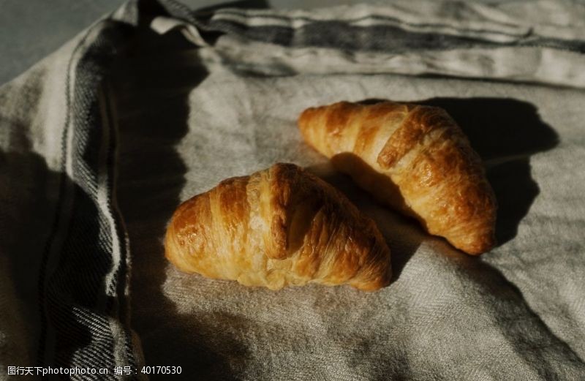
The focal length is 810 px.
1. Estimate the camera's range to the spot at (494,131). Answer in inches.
approx. 23.3 inches
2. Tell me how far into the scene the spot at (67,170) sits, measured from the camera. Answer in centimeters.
approx. 53.0 centimeters
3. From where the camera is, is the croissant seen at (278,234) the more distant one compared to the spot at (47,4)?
no
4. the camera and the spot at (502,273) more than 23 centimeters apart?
yes
